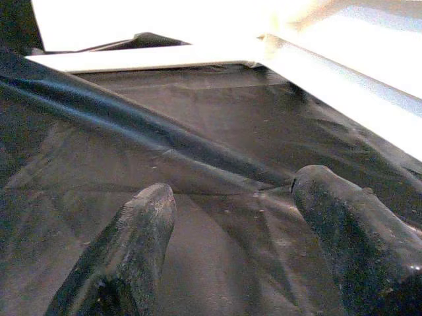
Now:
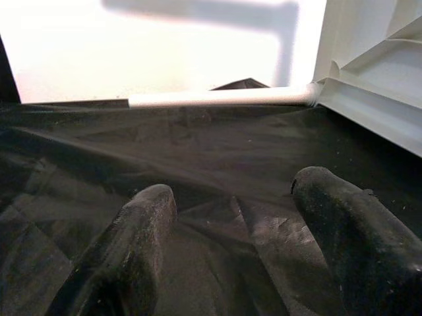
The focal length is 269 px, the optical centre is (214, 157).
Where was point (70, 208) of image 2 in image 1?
[82, 179]
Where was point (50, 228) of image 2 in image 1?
[61, 200]
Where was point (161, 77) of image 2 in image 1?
[192, 34]
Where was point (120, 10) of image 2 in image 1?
out of view
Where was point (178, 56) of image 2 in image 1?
[212, 11]
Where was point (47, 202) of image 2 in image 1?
[60, 169]
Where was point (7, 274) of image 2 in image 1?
[14, 246]
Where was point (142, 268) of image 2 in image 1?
on the gripper
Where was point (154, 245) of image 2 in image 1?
on the gripper
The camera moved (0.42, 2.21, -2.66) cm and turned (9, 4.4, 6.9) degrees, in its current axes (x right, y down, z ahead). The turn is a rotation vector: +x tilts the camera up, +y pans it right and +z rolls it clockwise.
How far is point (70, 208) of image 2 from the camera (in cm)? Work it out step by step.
Match in image 1: (82, 179)
Lens distortion: small
With the camera's turn undone = (82, 179) rotated by (-9, -4.4, -6.9) degrees = (57, 243)
Shift in y = 243 − 208 = 35 px
Pixels from centre = 243 − 157 = 86 px
Depth = (focal length × move down − pixels from centre × move ahead) ÷ shift = (269 × 2.21 − 86 × (-2.66)) ÷ 35 = (594.49 − (-228.76)) ÷ 35 = 823.25 ÷ 35 = 23.5 cm
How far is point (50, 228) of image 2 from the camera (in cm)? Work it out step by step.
Match in image 1: (61, 200)
Lens distortion: small
With the camera's turn undone = (61, 200) rotated by (-9, -4.4, -6.9) degrees = (34, 270)
Shift in y = 270 − 228 = 42 px
Pixels from centre = 270 − 157 = 113 px
Depth = (focal length × move down − pixels from centre × move ahead) ÷ shift = (269 × 2.21 − 113 × (-2.66)) ÷ 42 = (594.49 − (-300.58)) ÷ 42 = 895.07 ÷ 42 = 21.3 cm
